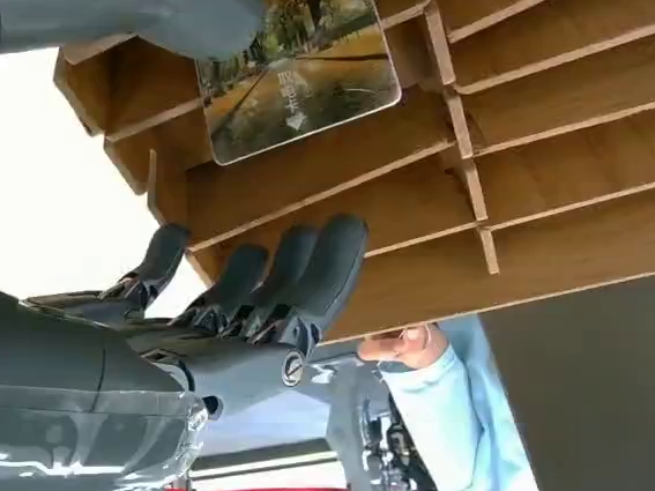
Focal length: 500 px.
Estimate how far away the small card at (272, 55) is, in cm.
14.1
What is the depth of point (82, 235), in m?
0.387
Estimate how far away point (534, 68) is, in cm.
13.5
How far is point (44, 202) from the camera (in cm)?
34.5
